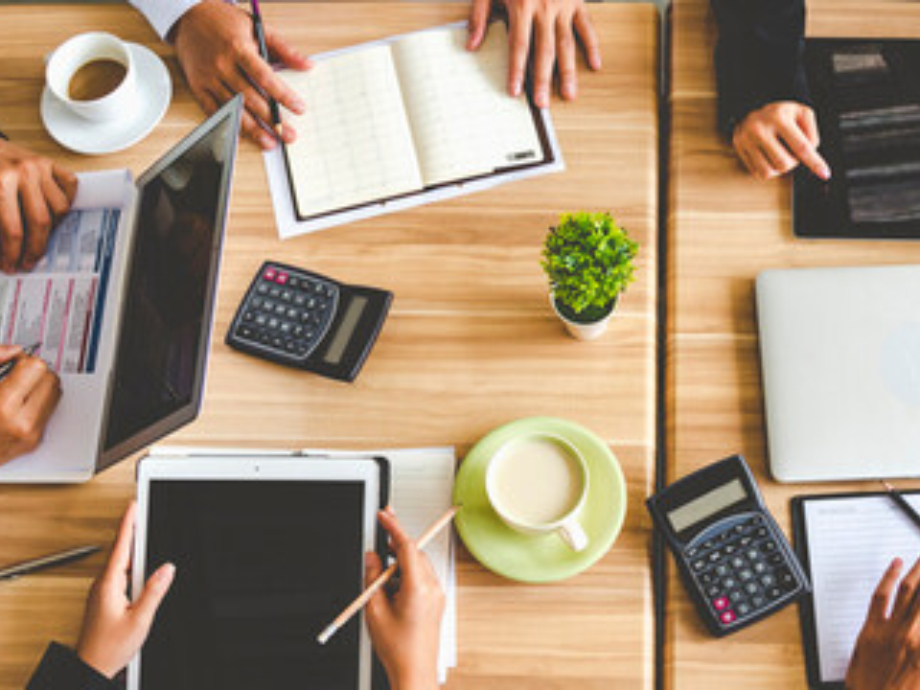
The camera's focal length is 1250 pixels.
Whats the length of the black calculator near <728, 547>
Approximately 0.14 meters.

width of the black calculator near <728, 547>?
I'd estimate 0.10 meters.

Could you estimate how far the black calculator near <728, 547> is from the camera?
1.13 meters or so.

